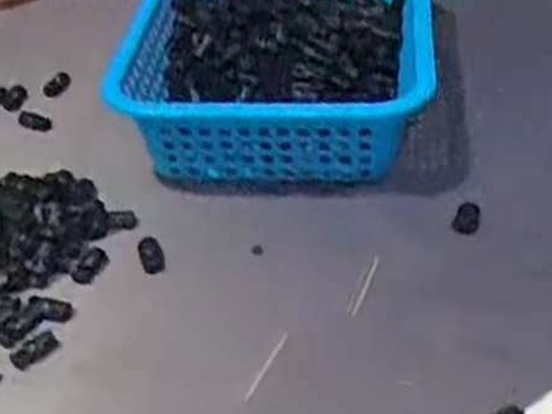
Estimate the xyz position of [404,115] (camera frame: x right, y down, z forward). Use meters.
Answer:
(0.084, -0.059, 0.633)

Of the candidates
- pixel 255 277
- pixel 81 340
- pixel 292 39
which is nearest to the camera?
pixel 81 340

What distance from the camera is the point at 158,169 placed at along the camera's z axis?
68.4cm

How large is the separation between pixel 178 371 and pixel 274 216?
0.441ft

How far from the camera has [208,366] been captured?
56.1cm

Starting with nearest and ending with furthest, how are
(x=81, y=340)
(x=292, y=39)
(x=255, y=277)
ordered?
(x=81, y=340) < (x=255, y=277) < (x=292, y=39)

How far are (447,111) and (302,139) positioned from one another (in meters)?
0.097

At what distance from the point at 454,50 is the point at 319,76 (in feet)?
0.339

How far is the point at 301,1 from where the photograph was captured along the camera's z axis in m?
0.774

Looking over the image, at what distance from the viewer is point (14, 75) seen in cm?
100.9

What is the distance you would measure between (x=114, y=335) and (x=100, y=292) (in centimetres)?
3.5

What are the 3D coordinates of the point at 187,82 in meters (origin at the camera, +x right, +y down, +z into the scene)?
(-0.067, -0.094, 0.740)

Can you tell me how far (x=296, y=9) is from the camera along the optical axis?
0.759 m

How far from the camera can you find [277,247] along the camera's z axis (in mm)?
634

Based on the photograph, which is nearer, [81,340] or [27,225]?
[81,340]

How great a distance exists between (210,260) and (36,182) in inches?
5.84

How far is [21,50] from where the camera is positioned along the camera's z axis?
3.237 ft

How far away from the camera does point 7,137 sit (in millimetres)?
748

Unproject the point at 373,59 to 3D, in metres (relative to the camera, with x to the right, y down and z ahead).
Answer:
(0.071, -0.109, 0.717)

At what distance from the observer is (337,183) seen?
0.665m

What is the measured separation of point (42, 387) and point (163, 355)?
70 mm

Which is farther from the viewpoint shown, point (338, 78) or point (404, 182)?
point (338, 78)

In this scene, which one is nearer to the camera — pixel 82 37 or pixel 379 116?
pixel 379 116
